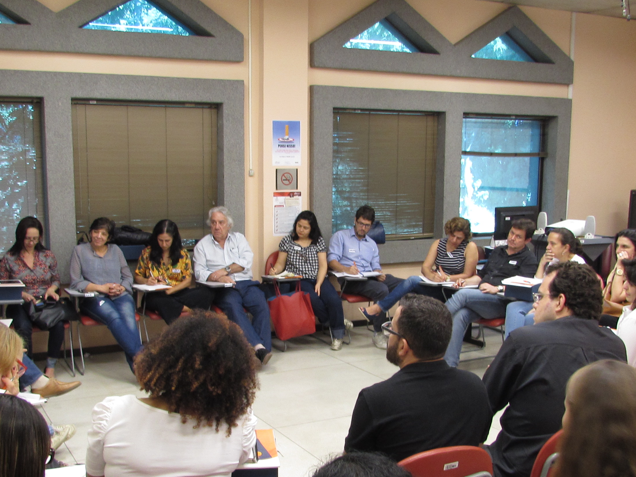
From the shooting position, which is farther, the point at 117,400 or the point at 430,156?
the point at 430,156

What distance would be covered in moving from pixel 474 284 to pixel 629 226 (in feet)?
11.3

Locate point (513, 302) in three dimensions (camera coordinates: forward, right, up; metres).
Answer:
(5.68, 1.50, -0.49)

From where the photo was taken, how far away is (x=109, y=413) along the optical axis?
214 cm

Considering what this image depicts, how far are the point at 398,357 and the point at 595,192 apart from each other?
22.1 ft

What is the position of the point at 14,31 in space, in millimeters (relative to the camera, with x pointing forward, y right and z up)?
(5811, -2317, 1571)

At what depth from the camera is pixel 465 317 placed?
19.3 feet

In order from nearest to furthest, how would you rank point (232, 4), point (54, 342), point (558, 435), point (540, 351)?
point (558, 435) → point (540, 351) → point (54, 342) → point (232, 4)

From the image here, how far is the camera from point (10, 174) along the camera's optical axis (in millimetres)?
6094

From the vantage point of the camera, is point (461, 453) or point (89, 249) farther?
point (89, 249)

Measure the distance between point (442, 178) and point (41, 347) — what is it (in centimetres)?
420

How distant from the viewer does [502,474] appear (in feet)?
8.77

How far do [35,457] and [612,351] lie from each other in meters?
2.15

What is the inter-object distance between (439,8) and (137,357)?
628cm

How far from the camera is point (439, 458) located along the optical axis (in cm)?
214

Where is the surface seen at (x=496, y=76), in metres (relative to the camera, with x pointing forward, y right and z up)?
(7.86, 1.85, 1.67)

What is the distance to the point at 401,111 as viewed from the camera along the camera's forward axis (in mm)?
7560

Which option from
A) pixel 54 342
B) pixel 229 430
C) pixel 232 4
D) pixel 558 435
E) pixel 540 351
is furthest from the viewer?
pixel 232 4

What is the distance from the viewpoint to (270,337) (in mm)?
6218

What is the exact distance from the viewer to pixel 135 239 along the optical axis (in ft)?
20.8

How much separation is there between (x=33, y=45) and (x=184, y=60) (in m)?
1.21

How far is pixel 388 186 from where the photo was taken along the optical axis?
770 centimetres
